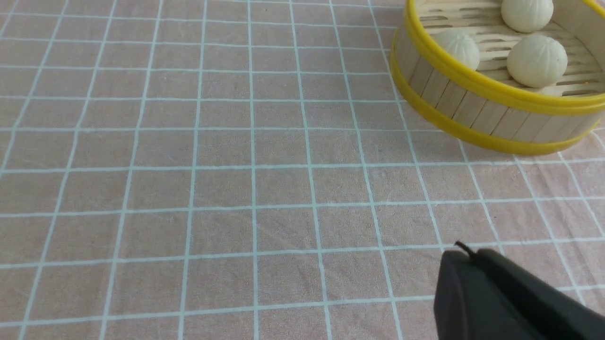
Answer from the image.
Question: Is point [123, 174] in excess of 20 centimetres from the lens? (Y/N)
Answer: Y

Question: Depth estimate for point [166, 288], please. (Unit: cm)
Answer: 29.3 centimetres

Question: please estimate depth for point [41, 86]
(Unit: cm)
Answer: 38.8 centimetres

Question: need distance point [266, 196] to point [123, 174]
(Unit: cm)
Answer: 11.5 centimetres

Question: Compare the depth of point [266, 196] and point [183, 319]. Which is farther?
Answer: Point [266, 196]

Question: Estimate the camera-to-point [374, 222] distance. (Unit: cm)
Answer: 33.9 centimetres

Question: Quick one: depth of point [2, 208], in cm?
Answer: 31.5 centimetres

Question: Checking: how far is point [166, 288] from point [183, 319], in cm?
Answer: 2.6 centimetres

